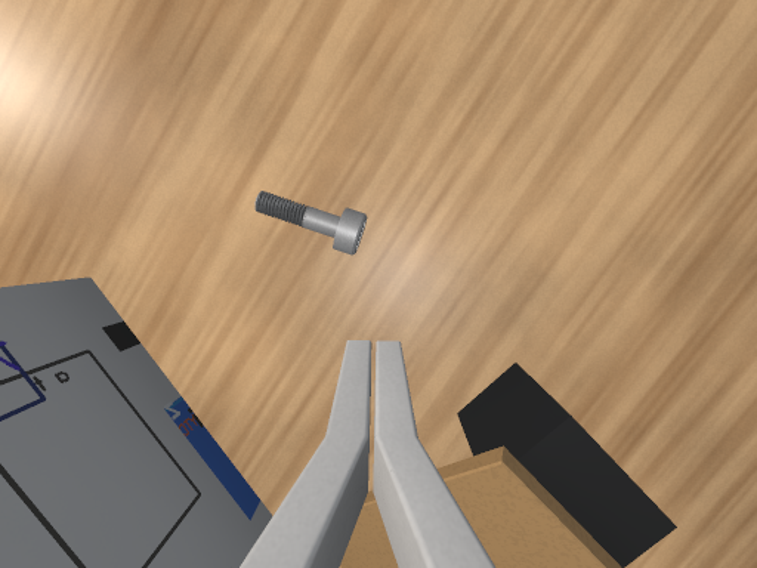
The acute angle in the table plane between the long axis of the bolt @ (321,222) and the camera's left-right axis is 19°.
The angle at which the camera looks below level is 83°.
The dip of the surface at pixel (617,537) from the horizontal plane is 0°.
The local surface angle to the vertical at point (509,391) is 0°.
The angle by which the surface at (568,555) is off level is 30°.
